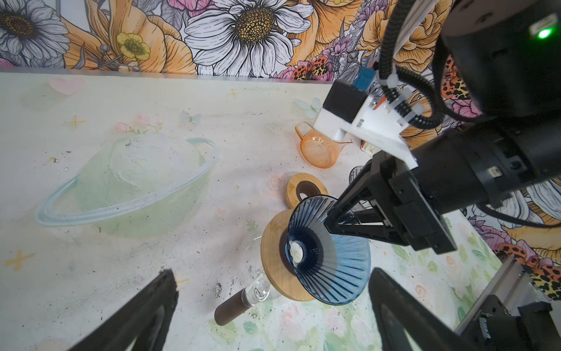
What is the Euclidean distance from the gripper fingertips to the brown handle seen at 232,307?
Approx. 177 mm.
